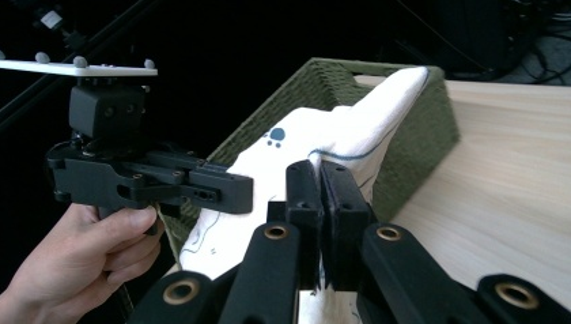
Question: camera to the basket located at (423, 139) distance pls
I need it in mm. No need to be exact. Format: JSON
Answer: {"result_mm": 366}

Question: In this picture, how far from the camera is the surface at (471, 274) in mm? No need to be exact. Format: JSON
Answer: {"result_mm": 294}

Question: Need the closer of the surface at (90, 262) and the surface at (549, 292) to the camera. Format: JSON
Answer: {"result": "surface at (90, 262)"}

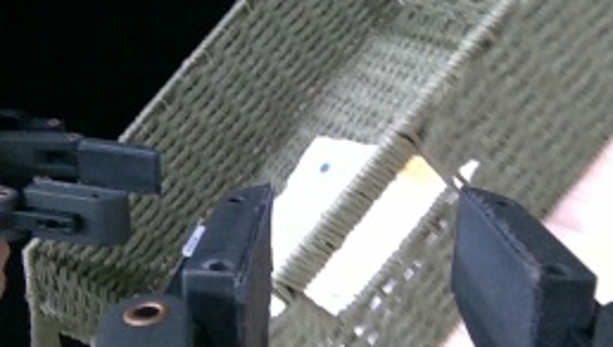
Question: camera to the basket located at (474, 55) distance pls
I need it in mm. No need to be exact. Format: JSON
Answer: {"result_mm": 224}

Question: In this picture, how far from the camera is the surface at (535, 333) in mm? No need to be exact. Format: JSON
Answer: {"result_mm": 70}

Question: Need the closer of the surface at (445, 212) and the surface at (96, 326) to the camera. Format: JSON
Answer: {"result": "surface at (445, 212)"}

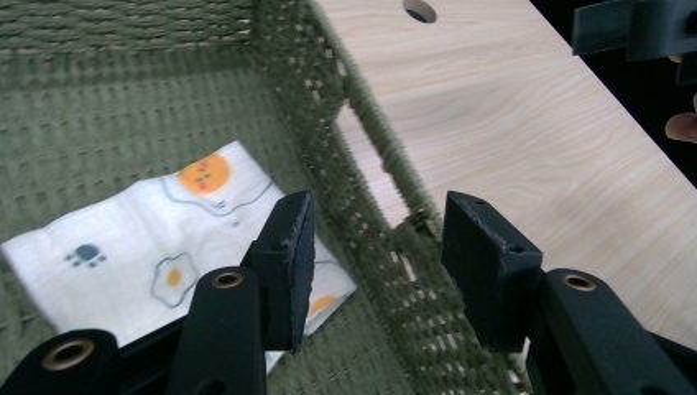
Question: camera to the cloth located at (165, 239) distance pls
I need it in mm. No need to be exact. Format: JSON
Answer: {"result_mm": 221}

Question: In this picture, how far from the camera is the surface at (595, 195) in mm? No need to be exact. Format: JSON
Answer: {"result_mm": 409}

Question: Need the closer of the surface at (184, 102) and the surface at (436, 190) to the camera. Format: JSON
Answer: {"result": "surface at (184, 102)"}

